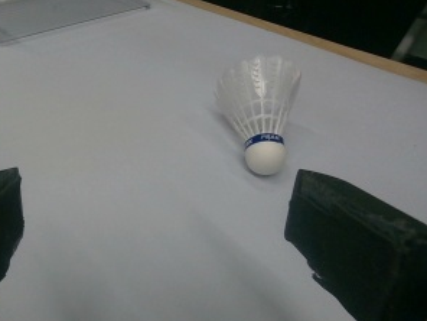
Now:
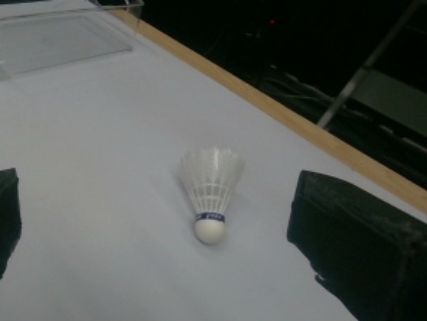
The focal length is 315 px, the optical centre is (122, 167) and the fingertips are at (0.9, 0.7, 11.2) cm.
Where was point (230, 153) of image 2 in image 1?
[280, 61]
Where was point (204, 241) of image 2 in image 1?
[259, 173]
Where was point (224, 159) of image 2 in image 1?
[273, 68]
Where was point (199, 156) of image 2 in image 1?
[240, 70]
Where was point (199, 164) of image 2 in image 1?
[241, 79]
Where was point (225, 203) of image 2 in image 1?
[282, 121]
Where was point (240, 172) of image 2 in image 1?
[295, 88]
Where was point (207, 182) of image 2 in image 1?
[254, 99]
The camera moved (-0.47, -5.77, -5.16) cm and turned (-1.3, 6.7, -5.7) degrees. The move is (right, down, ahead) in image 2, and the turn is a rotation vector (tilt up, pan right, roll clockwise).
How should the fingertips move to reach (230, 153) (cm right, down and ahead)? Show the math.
Match in image 1: (280, 61)
Lens distortion: small
Corrected for the turn = (280, 61) rotated by (1.3, -6.7, 5.7) degrees = (247, 72)
Shift in y = 72 - 153 = -81 px
Pixels from centre = 72 - 167 = -95 px
Depth = (focal length * move down - pixels from centre * move ahead) / shift = (315 * (-5.77) - (-95) * (-5.16)) / (-81) = (-1817.55 - 490.2) / (-81) = -2307.75 / (-81) = 28.5 cm
Right of the camera = (x - centre x) * depth / focal length = (230 - 122) * 28.5 / 315 = 9.8 cm
Down from the camera = (y - centre y) * depth / focal length = (153 - 167) * 28.5 / 315 = -1.3 cm
From the fingertips = (right, down, depth) - fingertips = (9.8, -1.3, 28.5) - (0.9, 0.7, 11.2) = (8.9, -2.0, 17.3) cm
Between the fingers? no
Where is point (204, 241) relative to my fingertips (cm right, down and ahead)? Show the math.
Match in image 1: (259, 173)
Lens distortion: small
Corrected for the turn = (259, 173) rotated by (1.3, -6.7, 5.7) degrees = (216, 177)
Shift in y = 177 - 241 = -64 px
Pixels from centre = 177 - 167 = 10 px
Depth = (focal length * move down - pixels from centre * move ahead) / shift = (315 * (-5.77) - 10 * (-5.16)) / (-64) = (-1817.55 - (-51.6)) / (-64) = -1765.95 / (-64) = 27.6 cm
Right of the camera = (x - centre x) * depth / focal length = (204 - 122) * 27.6 / 315 = 7.2 cm
Down from the camera = (y - centre y) * depth / focal length = (241 - 167) * 27.6 / 315 = 6.5 cm
From the fingertips = (right, down, depth) - fingertips = (7.2, 6.5, 27.6) - (0.9, 0.7, 11.2) = (6.3, 5.8, 16.4) cm
Between the fingers? no
